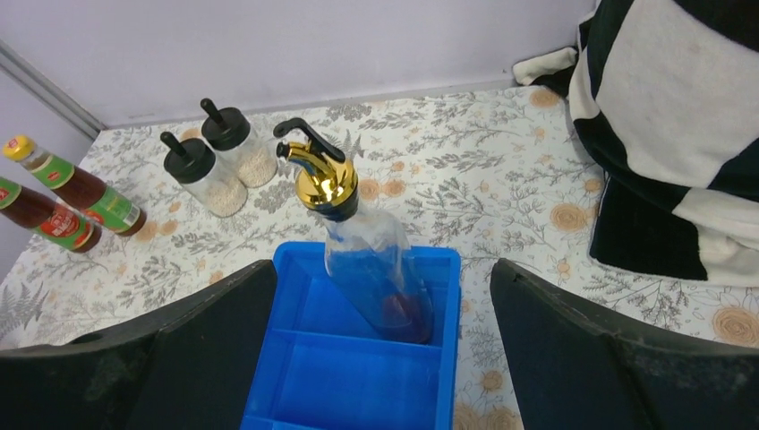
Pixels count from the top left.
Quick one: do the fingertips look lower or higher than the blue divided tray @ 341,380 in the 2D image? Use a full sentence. In the 2D image, the fingertips appear higher than the blue divided tray @ 341,380.
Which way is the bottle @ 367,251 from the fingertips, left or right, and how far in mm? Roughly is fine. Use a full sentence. Lining my fingers up with the bottle @ 367,251 takes a sideways move of 10 millimeters to the left.
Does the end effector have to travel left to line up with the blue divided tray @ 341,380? Yes.
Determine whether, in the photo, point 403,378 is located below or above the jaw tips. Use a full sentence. Point 403,378 appears below the jaw tips in the photo.
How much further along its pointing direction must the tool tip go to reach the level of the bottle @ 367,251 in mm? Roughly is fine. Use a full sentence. Ignoring sideways offset, the bottle @ 367,251 is ahead of the fingertips along the gripper's pointing direction by 64 millimeters.
